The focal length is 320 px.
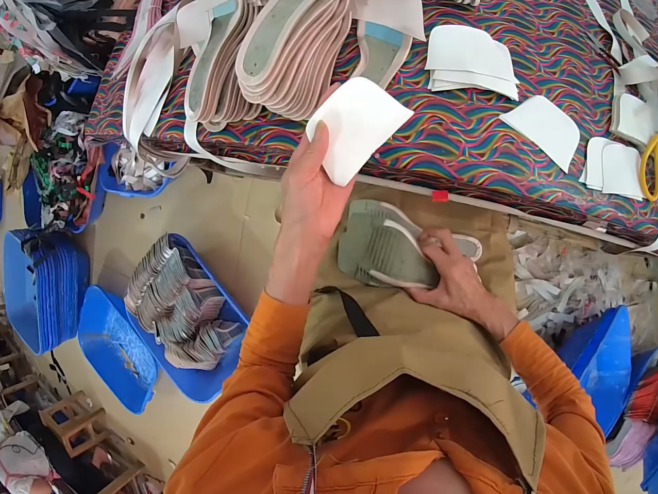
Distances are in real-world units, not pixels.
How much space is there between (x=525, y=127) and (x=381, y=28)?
0.242m

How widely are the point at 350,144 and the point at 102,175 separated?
1457mm

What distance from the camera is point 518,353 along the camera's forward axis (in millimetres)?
369

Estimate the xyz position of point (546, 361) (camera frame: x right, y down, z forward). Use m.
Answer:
(0.304, 0.166, 0.348)

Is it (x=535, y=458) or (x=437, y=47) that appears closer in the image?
(x=535, y=458)

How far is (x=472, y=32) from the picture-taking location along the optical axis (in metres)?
0.324

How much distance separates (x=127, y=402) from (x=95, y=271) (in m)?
0.768

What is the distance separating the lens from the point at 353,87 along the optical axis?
29.4 centimetres

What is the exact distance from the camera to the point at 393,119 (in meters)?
0.305

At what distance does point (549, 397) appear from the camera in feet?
1.088

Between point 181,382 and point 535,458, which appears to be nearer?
point 535,458

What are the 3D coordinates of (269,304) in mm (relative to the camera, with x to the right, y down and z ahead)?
(-70, 68, 365)

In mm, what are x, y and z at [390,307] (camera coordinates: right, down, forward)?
(85, 85, 433)

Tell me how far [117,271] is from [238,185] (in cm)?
93.5

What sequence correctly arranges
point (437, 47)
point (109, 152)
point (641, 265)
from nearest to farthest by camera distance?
point (437, 47)
point (641, 265)
point (109, 152)

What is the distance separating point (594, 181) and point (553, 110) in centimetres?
11.6

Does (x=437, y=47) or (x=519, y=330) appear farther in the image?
(x=519, y=330)

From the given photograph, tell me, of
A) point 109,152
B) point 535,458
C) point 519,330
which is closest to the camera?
point 535,458

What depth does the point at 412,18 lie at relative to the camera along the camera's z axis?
32.5 cm

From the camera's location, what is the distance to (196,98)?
333mm

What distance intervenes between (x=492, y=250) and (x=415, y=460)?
414 millimetres

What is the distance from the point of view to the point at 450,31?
32.9 cm

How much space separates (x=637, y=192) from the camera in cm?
29.9
